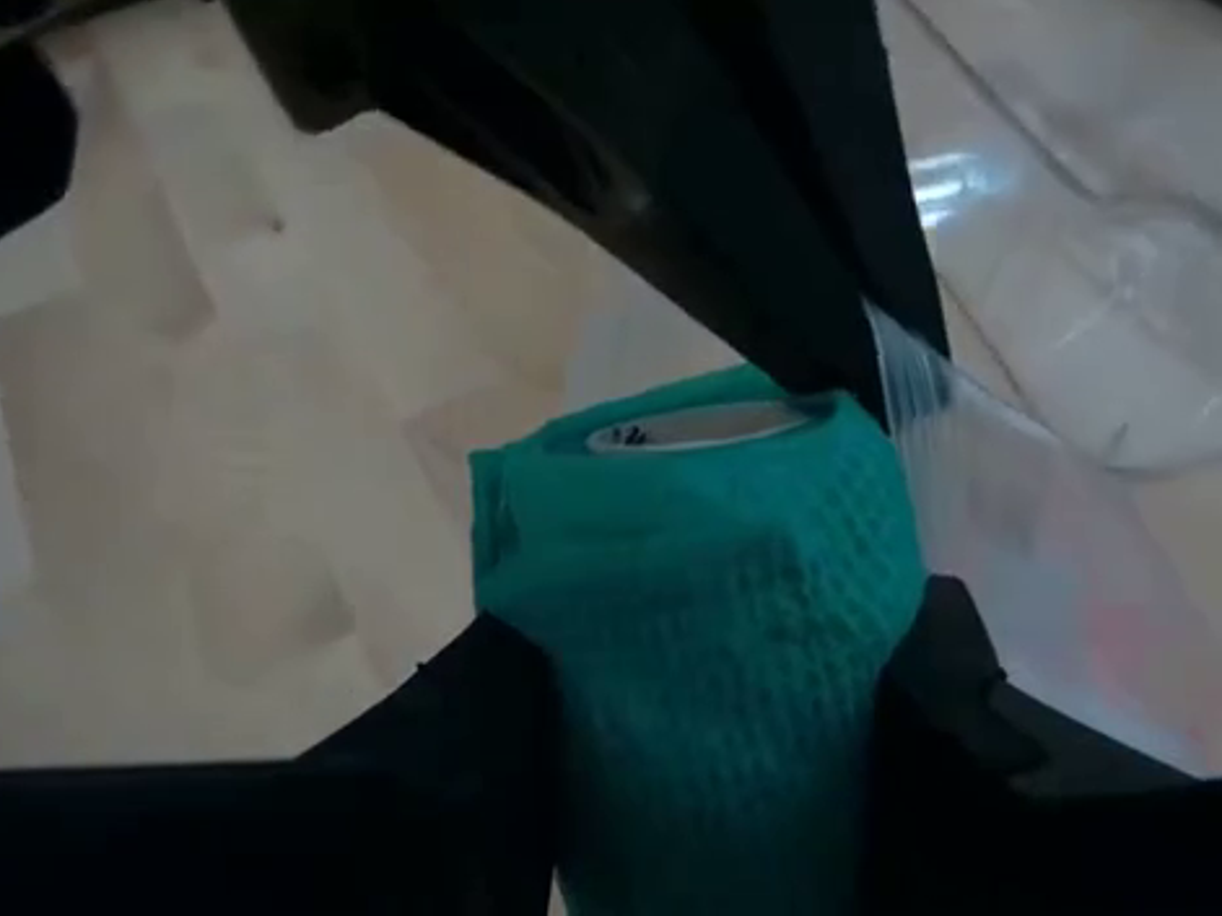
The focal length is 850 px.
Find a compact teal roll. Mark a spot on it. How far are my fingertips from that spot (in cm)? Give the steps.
Where the fingertips would meet: pixel (691, 597), depth ≈ 10.9 cm
Compact teal roll: pixel (704, 574), depth ≈ 7.7 cm
Ahead = object depth - fingertip depth = 7.7 - 10.9 = -3.2 cm
Right of the fingertips ≈ -0.2 cm
Down from the fingertips ≈ -0.7 cm
Distance = √(ahead² + right² + down²) = √((-3.2)² + (-0.2)² + (-0.7)²) = 3.3 cm
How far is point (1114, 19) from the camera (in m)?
0.433
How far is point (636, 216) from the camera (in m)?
0.077
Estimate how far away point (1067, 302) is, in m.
0.325
